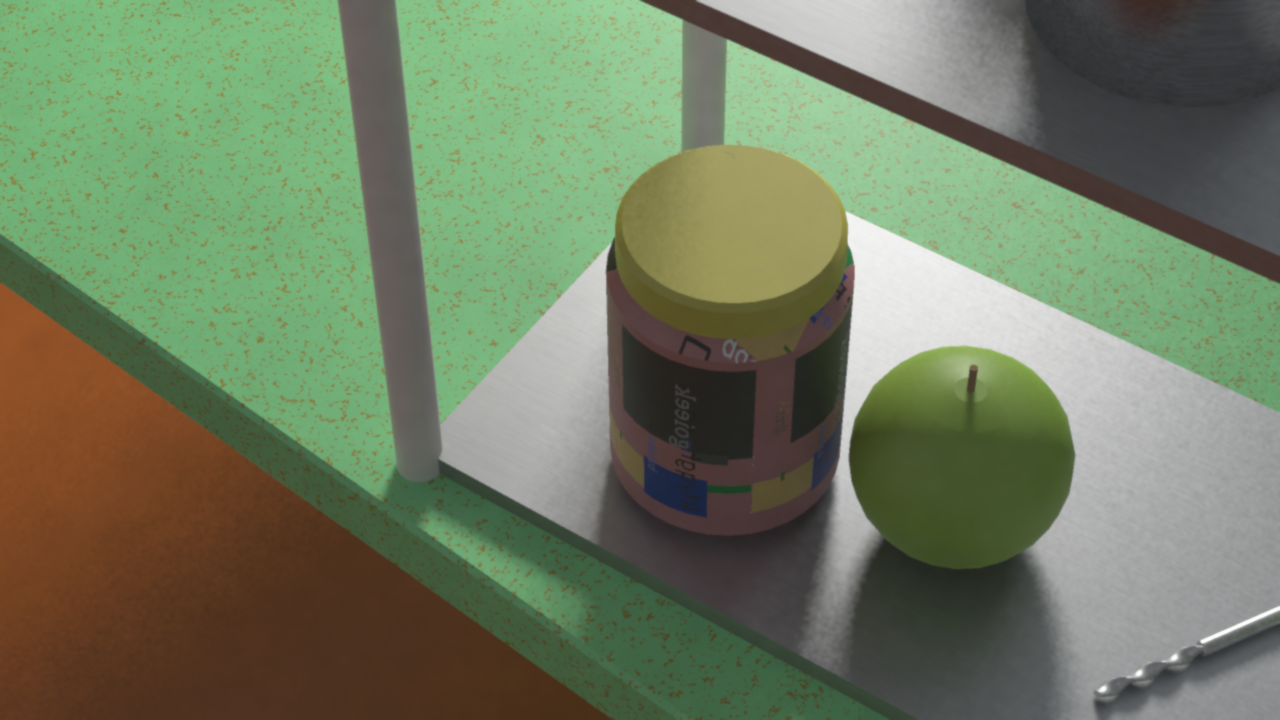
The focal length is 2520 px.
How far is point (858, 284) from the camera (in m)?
0.862
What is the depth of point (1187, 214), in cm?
54.9
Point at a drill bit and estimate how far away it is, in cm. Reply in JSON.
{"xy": [1193, 651], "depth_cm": 75.7}
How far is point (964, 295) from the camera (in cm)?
85.8
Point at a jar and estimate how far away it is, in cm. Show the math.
Pixel: (728, 338)
Edges: (730, 145), (730, 535)
Span in the image = 535 − 145 = 390 px
Real span ≈ 12.2 cm
Distance from the camera = focal length × real span ÷ span in the image = 2520 × 12.2 ÷ 390 = 78.8 cm
